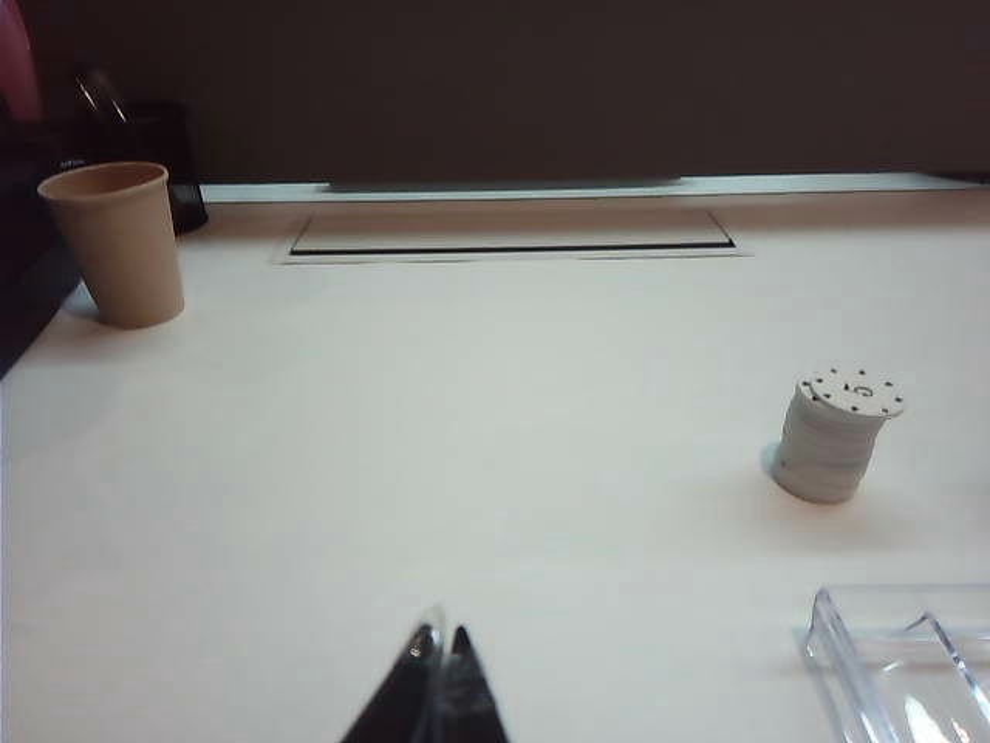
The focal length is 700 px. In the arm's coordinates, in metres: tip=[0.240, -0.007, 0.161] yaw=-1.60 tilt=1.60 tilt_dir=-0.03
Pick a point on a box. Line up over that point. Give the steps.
Box: at (905, 667)
Where the gripper would land: below the image
Error right in the image ≈ 0.142 m
Error up in the image ≈ 0.108 m
Image right, in the arm's axes = (cos(yaw), sin(yaw)) = (cos(-1.60), sin(-1.60)) = (-0.029, -1.000)
Image up, in the arm's axes = (-sin(yaw), cos(yaw)) = (1.000, -0.029)
Move = error right × image right + error up × image up = 0.142 × (-0.029, -1.000) + 0.108 × (1.000, -0.029) = (0.104, -0.145) m
New position = tip + move = (0.240, -0.007) + (0.104, -0.145) = (0.344, -0.152) m
Distance to move = √(0.104² + (-0.145)²) = 0.178 m
Lined up to begin with (within 0.02 m)? 0.178 ≥ 0.02, so no
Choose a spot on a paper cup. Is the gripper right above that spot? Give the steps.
Paper cup: at (113, 242)
Where the gripper would land: below the image
Error right in the image ≈ -0.244 m
Error up in the image ≈ 0.360 m
Image right, in the arm's axes = (cos(yaw), sin(yaw)) = (cos(-1.60), sin(-1.60)) = (-0.029, -1.000)
Image up, in the arm's axes = (-sin(yaw), cos(yaw)) = (1.000, -0.029)
Move = error right × image right + error up × image up = -0.244 × (-0.029, -1.000) + 0.360 × (1.000, -0.029) = (0.367, 0.234) m
New position = tip + move = (0.240, -0.007) + (0.367, 0.234) = (0.607, 0.227) m
Distance to move = √(0.367² + 0.234²) = 0.435 m
Lined up (within 0.02 m)? 0.435 ≥ 0.02, so no
